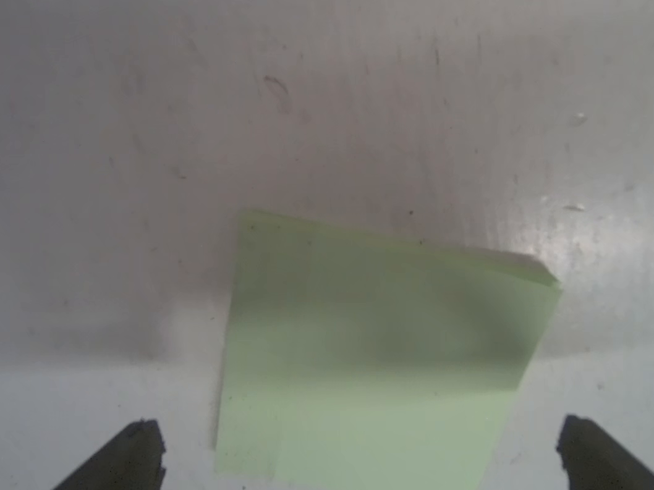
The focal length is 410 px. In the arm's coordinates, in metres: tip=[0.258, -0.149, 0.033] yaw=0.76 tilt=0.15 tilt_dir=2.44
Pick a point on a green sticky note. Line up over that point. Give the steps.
Green sticky note: pixel (382, 342)
Spot straight below the gripper: (335, 358)
Offset right in the picture ~ 0.013 m
Offset up in the picture ~ 0.005 m
Picture right, in the arm's axes = (cos(yaw), sin(yaw)) = (cos(0.76), sin(0.76)) = (0.725, 0.689)
Picture up, in the arm's axes = (-sin(yaw), cos(yaw)) = (-0.689, 0.725)
Move = offset right * picture right + offset up * picture up = 0.013 * (0.725, 0.689) + 0.005 * (-0.689, 0.725) = (0.006, 0.013) m
New position = tip + move = (0.258, -0.149) + (0.006, 0.013) = (0.264, -0.136) m
Length of the move = sqrt(0.006**2 + 0.013**2) = 0.014 m
Lined up before the move (within 0.02 m)? 0.014 < 0.02, so yes
